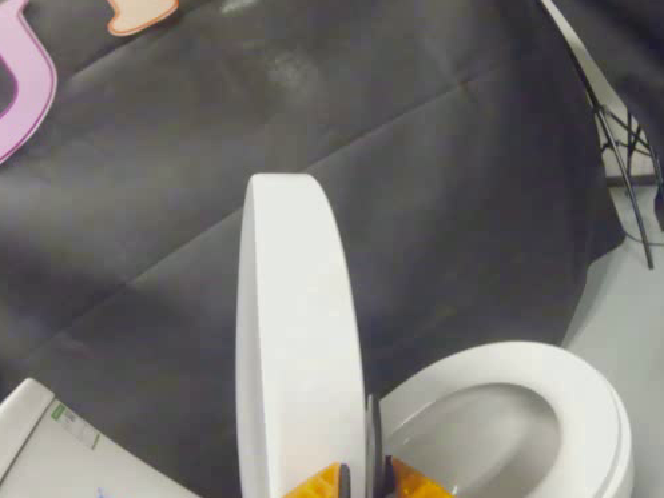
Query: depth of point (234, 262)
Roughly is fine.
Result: Approx. 70 centimetres.
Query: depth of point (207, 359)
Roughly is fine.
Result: Approx. 71 centimetres.
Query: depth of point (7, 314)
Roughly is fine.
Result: Approx. 60 centimetres.
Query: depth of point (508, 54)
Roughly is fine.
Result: Approx. 78 centimetres.
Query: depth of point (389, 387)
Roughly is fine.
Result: Approx. 80 centimetres.
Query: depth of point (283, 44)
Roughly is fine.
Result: Approx. 67 centimetres.
